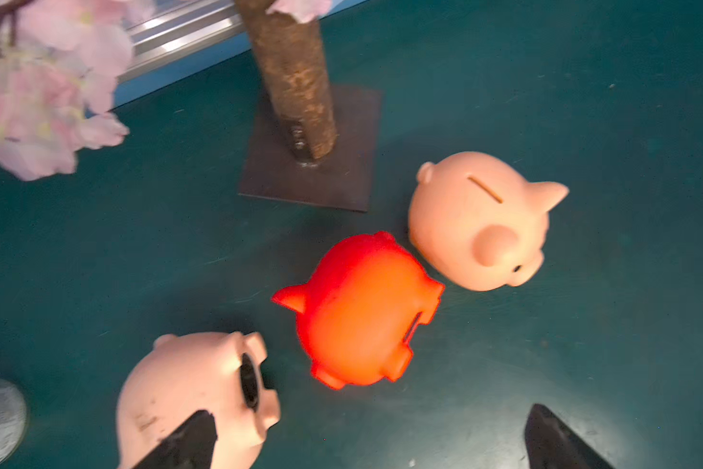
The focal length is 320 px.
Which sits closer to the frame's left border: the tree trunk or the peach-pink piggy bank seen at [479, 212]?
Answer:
The tree trunk
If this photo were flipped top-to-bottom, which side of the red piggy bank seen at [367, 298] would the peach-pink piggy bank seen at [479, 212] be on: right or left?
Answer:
Right
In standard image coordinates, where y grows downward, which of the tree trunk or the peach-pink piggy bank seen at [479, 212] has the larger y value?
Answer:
The peach-pink piggy bank
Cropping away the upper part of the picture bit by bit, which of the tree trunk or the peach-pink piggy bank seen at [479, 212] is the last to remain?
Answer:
The peach-pink piggy bank
